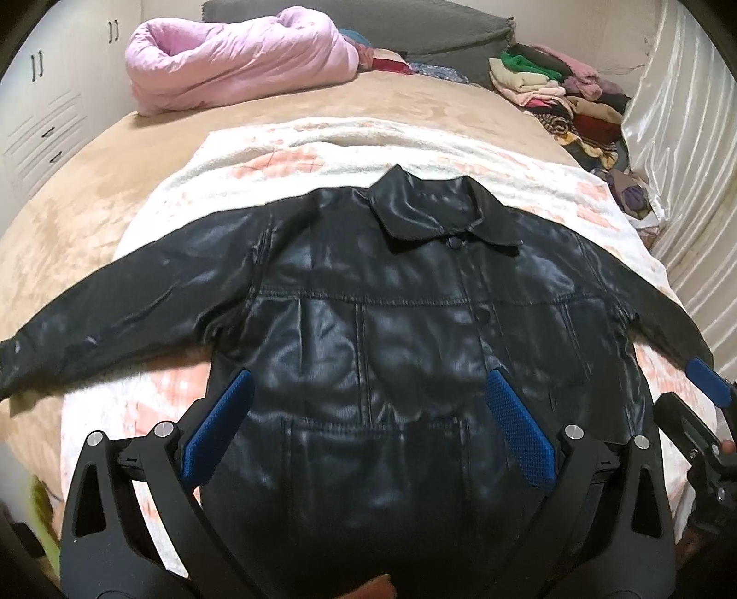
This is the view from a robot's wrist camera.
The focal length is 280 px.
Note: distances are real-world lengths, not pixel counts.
**Question:** Between the point at (548, 196) and the point at (336, 93), what's the distance? A rough figure will do.
**Answer:** 72 cm

**Question:** What is the distance between the camera and the point at (225, 322)? A rough figure will do.
**Answer:** 20 cm

**Question:** Distance from the point at (197, 209) to the point at (225, 322)? A rough figure will do.
**Answer:** 22 cm

**Question:** Looking at this photo, what's the depth of the point at (336, 93)? A rough figure will do.
**Answer:** 76 cm

**Question:** How far apart are the point at (177, 294) and the point at (273, 110) in real space, point to point? A rough figure will do.
**Answer:** 63 cm

**Question:** Looking from the camera, how much further away is the point at (197, 209) than the point at (177, 294)? A rough figure will do.
**Answer:** 11 cm

**Question:** Could you figure out which of the point at (273, 110) and the point at (548, 196) is farther away?
**Answer:** the point at (273, 110)

